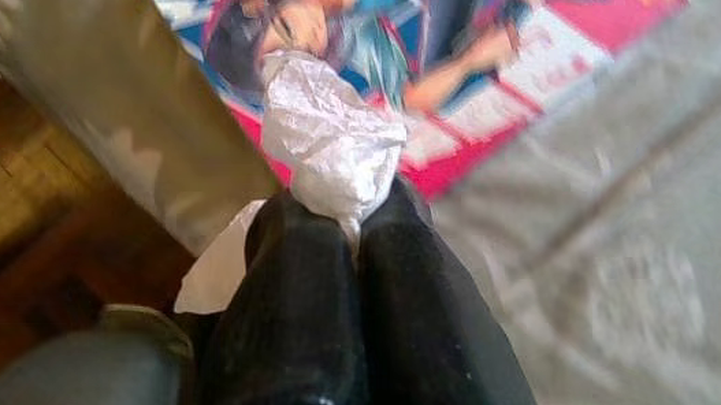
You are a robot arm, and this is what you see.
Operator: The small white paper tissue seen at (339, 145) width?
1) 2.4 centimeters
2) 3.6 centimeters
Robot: 1
